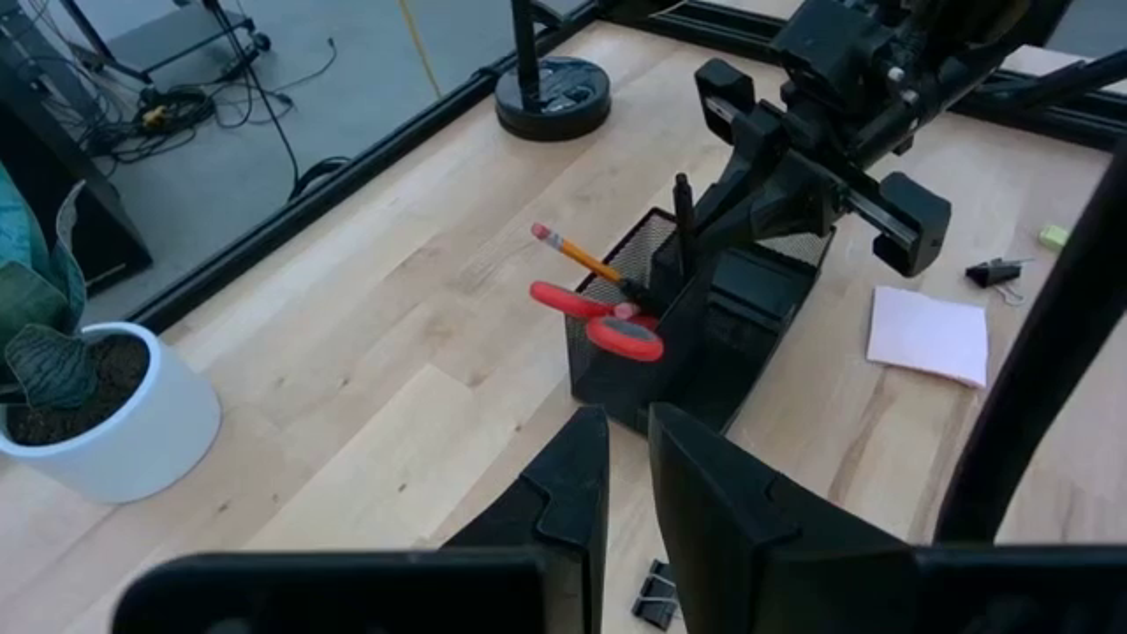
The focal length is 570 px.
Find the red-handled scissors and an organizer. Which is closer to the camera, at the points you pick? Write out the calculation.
Red-handled scissors: at (620, 328), depth ≈ 26.8 cm
Organizer: at (729, 314), depth ≈ 41.8 cm
Compare the depths: 26.8 < 41.8
Closer to the camera: red-handled scissors
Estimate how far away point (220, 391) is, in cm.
42.8
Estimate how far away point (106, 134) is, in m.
2.186
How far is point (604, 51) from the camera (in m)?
0.710
